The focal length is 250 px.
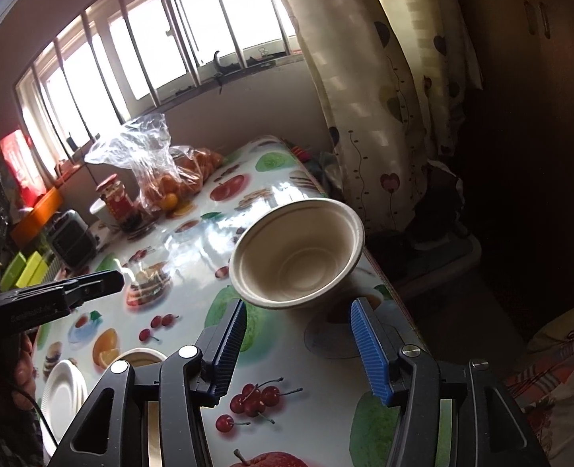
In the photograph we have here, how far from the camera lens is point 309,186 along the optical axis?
0.393m

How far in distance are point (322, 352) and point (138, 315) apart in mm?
263

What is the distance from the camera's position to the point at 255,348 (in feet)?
0.696

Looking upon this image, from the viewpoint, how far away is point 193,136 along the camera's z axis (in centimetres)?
65.1

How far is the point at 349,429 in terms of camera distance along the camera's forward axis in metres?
0.133

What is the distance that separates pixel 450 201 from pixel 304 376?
57.8 centimetres

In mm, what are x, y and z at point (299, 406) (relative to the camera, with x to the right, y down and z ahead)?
(9, 136, 159)

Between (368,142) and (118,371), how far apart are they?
19.38 inches

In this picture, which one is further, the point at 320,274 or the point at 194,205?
the point at 194,205

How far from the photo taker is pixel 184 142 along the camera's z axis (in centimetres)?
65.4

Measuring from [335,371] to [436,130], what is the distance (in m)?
0.782

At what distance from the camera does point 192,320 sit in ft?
0.856

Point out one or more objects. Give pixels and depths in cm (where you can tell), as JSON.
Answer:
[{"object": "curtain", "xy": [377, 109], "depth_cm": 39.0}, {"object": "white paper plate", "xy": [65, 392]}]

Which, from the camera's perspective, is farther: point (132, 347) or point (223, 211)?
point (223, 211)

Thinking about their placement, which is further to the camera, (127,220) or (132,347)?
(127,220)

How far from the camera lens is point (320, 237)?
0.862ft

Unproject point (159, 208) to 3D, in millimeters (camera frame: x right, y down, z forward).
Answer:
(-281, -55, 486)

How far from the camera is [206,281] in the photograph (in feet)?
0.991
